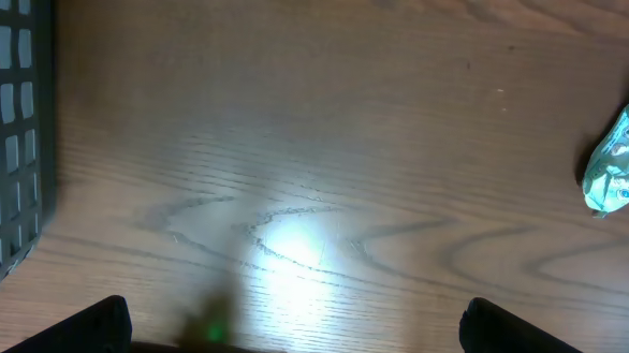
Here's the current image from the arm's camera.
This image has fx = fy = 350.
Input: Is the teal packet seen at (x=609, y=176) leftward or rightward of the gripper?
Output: right
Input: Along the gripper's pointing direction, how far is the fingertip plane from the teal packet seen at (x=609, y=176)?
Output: roughly 206 millimetres
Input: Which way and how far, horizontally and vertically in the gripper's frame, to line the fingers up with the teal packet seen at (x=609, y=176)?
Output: 275 millimetres to the right and 47 millimetres down
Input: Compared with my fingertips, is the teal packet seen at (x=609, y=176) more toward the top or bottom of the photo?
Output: top
